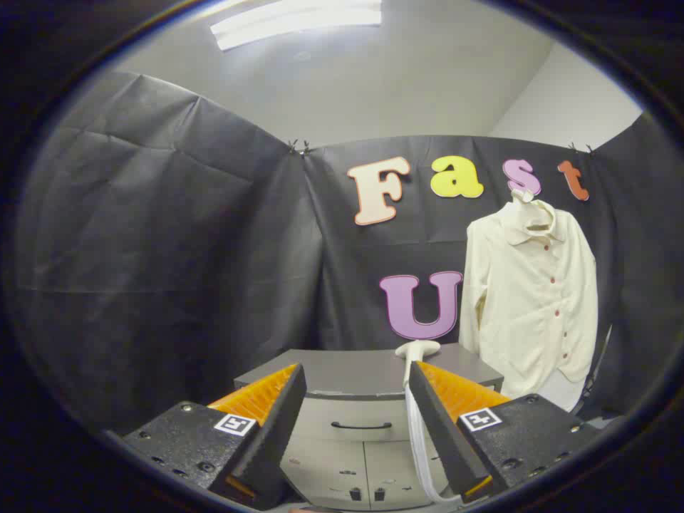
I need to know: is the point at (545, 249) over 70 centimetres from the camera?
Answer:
No
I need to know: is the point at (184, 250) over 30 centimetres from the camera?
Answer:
Yes
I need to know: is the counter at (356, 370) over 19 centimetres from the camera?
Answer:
Yes
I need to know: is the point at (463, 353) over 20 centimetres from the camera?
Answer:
Yes
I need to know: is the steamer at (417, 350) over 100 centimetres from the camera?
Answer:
No
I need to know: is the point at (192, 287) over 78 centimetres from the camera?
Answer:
No
